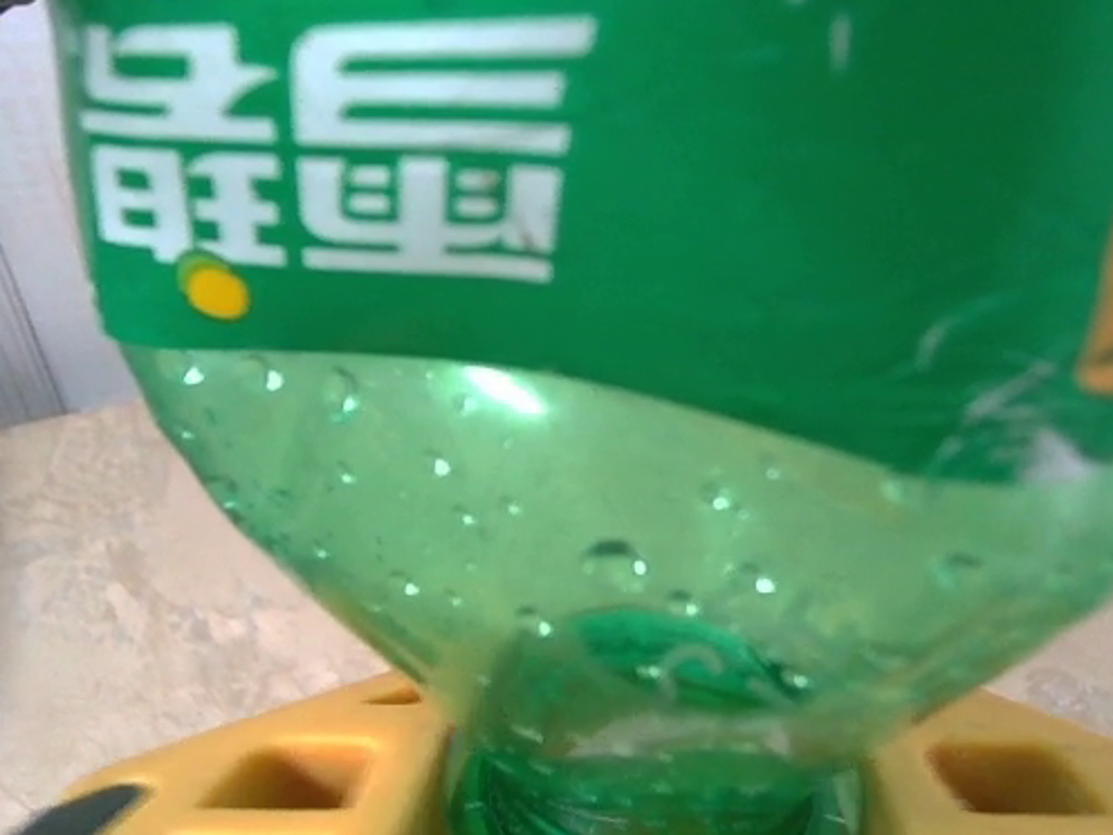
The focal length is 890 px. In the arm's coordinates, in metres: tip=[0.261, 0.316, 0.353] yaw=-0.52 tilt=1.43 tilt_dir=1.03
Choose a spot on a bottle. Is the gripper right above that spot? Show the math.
Bottle: at (710, 277)
Spot straight below the gripper: below the picture
Offset right in the picture ~ -0.003 m
Offset up in the picture ~ -0.013 m (measured parallel to the ground, though from here the point appears above the landing spot)
Picture right, in the arm's axes = (cos(yaw), sin(yaw)) = (cos(-0.52), sin(-0.52)) = (0.868, -0.497)
Picture up, in the arm's axes = (-sin(yaw), cos(yaw)) = (0.497, 0.868)
Move = offset right * picture right + offset up * picture up = -0.003 * (0.868, -0.497) + (-0.013) * (0.497, 0.868) = (-0.009, -0.010) m
New position = tip + move = (0.261, 0.316) + (-0.009, -0.010) = (0.252, 0.306) m
Length of the move = sqrt((-0.009)**2 + (-0.010)**2) = 0.013 m
Lined up (within 0.02 m)? 0.013 < 0.02, so yes
